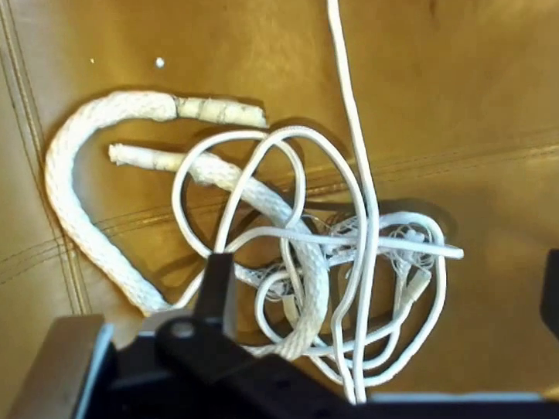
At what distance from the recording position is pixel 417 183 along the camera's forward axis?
0.408 metres

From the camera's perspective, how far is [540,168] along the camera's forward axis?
0.406 m

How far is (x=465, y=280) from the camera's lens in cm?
42.5

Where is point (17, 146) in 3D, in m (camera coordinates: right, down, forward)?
(-0.170, -0.041, 0.371)

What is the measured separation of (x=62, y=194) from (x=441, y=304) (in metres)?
0.283

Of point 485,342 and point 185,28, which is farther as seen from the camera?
point 485,342

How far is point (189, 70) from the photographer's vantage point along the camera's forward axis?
1.268 ft

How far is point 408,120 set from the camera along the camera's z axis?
39.6 centimetres

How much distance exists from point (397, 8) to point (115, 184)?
229mm

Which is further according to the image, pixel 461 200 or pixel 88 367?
pixel 461 200

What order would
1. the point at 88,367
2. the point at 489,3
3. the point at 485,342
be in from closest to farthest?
the point at 88,367
the point at 489,3
the point at 485,342

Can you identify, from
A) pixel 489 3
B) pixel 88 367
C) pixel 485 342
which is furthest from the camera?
pixel 485 342

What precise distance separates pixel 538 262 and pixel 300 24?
0.247 metres

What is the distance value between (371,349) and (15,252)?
0.866 feet

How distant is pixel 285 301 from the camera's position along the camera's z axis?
0.424 meters

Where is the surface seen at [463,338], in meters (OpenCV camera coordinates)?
(0.142, 0.099, 0.434)

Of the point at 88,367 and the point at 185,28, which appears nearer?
the point at 88,367

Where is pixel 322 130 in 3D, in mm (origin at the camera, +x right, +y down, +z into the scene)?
(31, -56, 398)

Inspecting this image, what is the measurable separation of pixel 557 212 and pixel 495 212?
46 millimetres

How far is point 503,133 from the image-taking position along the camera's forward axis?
0.399 m

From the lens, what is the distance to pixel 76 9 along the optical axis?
36.9cm

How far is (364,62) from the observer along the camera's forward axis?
0.385 m

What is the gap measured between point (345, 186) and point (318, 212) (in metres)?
0.027
